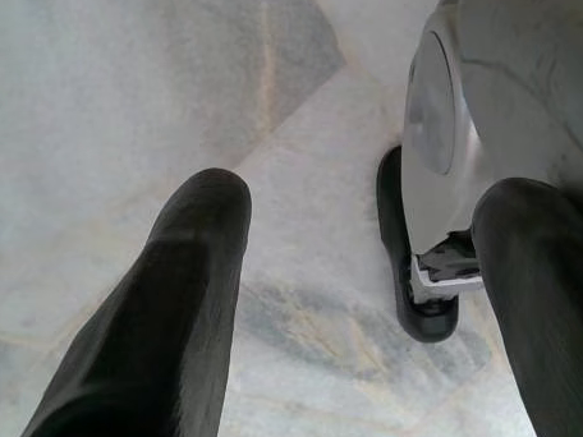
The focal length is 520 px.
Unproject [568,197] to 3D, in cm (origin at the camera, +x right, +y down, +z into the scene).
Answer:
(4.8, -0.4, 8.7)

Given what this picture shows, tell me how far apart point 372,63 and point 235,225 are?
0.484 m

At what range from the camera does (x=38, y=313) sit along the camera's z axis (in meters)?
0.594

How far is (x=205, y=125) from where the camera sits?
560 millimetres

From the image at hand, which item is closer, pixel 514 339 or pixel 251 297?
pixel 514 339

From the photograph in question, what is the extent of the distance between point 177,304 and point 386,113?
504 mm

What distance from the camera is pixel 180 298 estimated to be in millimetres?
65

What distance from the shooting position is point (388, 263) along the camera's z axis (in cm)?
55.5

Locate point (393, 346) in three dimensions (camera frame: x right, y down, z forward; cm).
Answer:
(10.9, 13.7, 56.0)

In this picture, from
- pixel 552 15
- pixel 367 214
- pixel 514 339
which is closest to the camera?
pixel 514 339

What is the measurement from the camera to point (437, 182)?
0.751ft

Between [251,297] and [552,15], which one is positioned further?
[251,297]

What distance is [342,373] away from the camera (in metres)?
0.567

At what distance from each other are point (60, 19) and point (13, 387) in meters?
0.407

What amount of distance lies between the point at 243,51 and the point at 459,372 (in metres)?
0.415

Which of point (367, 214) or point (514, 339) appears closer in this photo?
point (514, 339)

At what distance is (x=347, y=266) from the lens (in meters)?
0.558

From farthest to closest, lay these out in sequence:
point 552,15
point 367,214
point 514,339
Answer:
point 367,214
point 552,15
point 514,339

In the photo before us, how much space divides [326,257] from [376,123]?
0.501 ft

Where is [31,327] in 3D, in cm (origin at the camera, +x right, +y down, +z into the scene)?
(-28.6, 11.9, 59.5)

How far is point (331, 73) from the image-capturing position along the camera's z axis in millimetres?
542

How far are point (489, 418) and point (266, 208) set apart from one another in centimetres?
32.9

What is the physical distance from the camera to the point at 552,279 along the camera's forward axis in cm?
6.9
